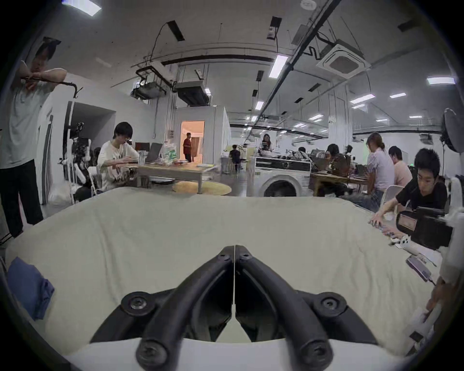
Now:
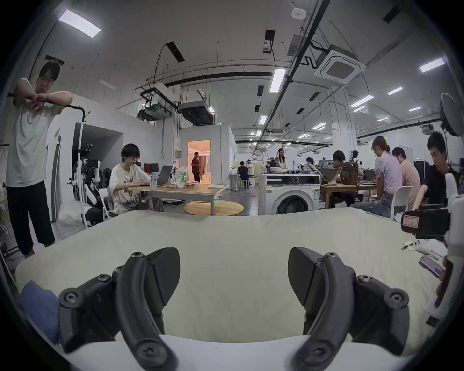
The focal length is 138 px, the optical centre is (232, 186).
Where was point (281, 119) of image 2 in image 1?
[278, 106]
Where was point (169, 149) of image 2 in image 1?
[161, 129]
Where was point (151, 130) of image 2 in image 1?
[144, 109]
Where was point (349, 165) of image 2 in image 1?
[341, 156]
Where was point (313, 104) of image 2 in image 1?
[312, 95]
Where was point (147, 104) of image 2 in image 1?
[142, 82]
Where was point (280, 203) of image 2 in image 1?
[268, 186]
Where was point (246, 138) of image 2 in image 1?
[240, 122]
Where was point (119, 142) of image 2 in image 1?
[111, 120]
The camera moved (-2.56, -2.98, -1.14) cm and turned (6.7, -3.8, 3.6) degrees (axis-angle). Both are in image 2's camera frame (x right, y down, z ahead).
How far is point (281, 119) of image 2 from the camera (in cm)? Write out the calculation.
Same point in image 1: (278, 106)
Lens distortion: too large to triangulate
Estimated depth ≈ 724.0 cm
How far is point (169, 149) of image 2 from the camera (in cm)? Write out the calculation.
Same point in image 1: (161, 129)
Lens distortion: too large to triangulate
Estimated depth ≈ 559.3 cm
